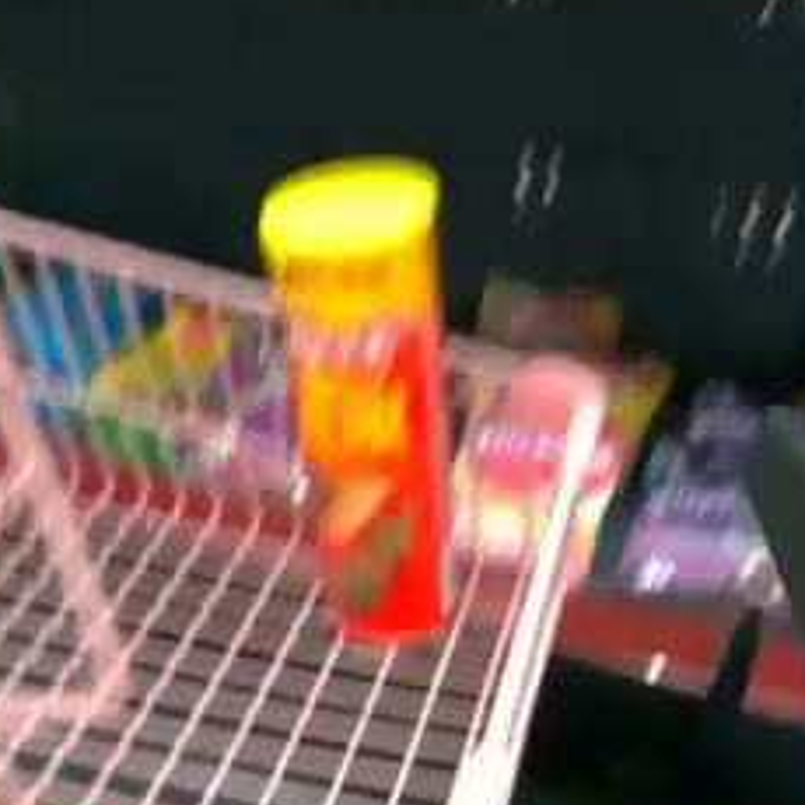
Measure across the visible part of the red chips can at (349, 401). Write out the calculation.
Actual size ≈ 6.1 cm
Endpoints: (296, 404), (447, 397)
Apparent size = √((447 − 296)² + (404 − 397)²) = 151 px
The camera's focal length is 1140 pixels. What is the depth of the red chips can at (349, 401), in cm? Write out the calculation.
Distance from the camera = focal length × actual size / apparent size = 1140 × 6.1 / 151 = 46.1 cm
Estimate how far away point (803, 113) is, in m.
0.773
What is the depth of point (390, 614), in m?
0.523
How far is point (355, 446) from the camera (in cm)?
47.2
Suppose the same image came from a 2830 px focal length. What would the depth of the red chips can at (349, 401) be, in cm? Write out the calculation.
Distance from the camera = focal length × actual size / apparent size = 2830 × 6.1 / 151 = 114.3 cm
